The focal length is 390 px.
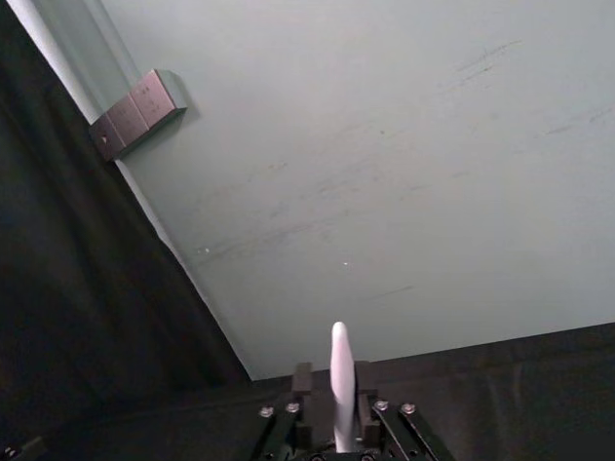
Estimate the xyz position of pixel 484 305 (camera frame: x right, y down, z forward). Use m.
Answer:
(0.337, 0.143, 0.726)

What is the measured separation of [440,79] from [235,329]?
29.65 inches

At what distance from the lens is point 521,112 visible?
1.950 ft

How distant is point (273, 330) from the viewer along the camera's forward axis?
3.127 ft

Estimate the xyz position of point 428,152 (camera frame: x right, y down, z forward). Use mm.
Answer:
(210, -136, 667)

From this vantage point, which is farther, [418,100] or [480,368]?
[418,100]

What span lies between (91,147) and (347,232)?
640mm

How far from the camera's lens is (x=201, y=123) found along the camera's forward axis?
81.8cm

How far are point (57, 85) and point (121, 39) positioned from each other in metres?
0.210

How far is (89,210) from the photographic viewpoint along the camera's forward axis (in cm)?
88.8

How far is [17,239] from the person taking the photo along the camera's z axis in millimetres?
804

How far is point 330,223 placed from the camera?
787 mm

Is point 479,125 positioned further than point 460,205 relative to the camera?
No

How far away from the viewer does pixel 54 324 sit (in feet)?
2.703

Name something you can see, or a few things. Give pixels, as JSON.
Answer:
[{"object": "handle", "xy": [341, 385]}]

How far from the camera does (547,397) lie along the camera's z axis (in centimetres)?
32.5

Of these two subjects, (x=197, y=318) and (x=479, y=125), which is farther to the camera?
(x=197, y=318)

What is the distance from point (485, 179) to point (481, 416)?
0.425 m
